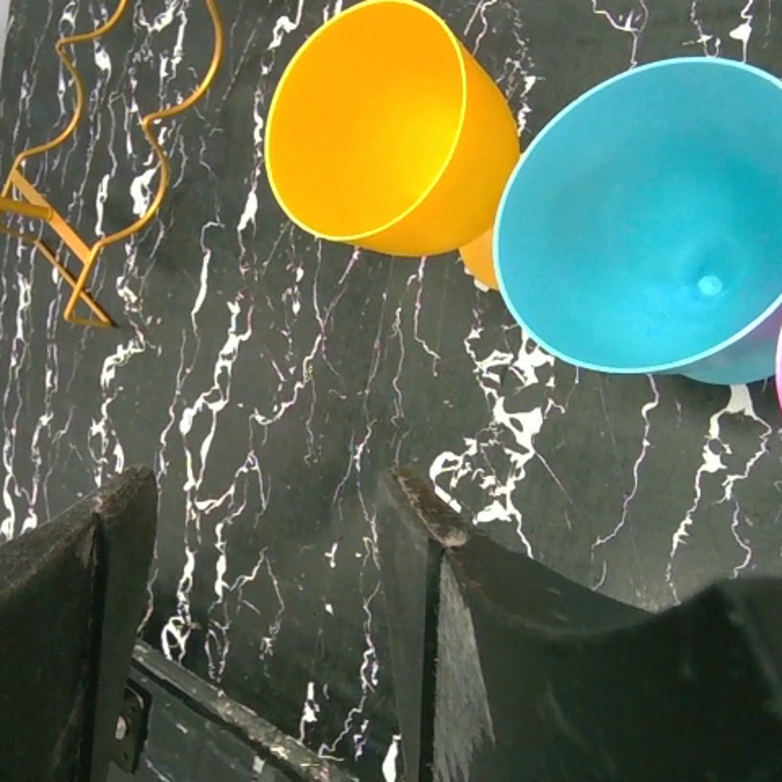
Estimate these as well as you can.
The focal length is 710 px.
The approach depth from the fingertips to the blue bowl at [660, 220] is about 0.132 meters.
The side offset from the fingertips to the blue bowl at [660, 220] works out to 0.143 meters right.
